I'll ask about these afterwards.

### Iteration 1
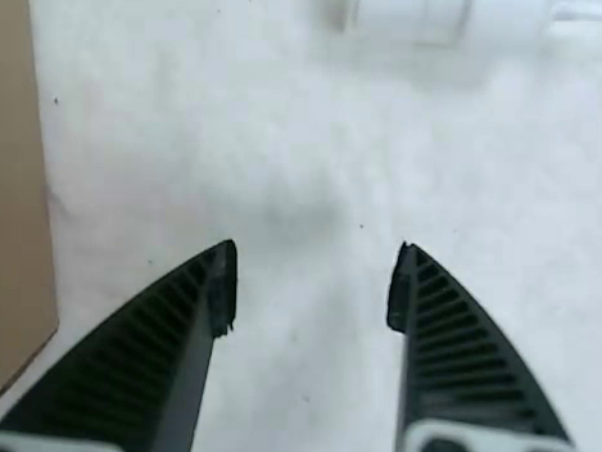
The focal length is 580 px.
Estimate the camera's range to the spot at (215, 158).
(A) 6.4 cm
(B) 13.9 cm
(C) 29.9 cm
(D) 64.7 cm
B
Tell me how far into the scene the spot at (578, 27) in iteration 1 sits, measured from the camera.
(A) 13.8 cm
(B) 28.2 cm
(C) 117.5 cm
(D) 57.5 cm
A

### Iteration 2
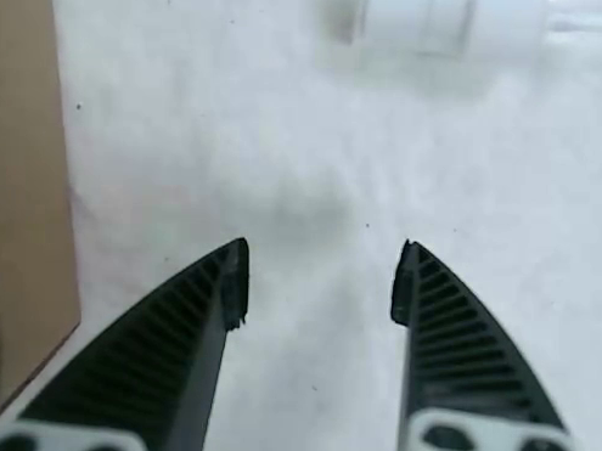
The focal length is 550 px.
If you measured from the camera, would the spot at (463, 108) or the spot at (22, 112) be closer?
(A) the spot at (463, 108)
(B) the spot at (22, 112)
B
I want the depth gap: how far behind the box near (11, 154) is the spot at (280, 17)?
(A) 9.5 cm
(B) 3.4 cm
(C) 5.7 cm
B
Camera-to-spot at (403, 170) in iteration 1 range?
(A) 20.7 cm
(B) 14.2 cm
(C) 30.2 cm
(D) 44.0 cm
B
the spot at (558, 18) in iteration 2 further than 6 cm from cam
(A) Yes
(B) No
A
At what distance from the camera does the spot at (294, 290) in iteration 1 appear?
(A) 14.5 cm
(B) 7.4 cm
A
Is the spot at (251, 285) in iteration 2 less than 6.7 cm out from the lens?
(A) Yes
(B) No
B
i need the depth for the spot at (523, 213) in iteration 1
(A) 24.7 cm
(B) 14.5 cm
B
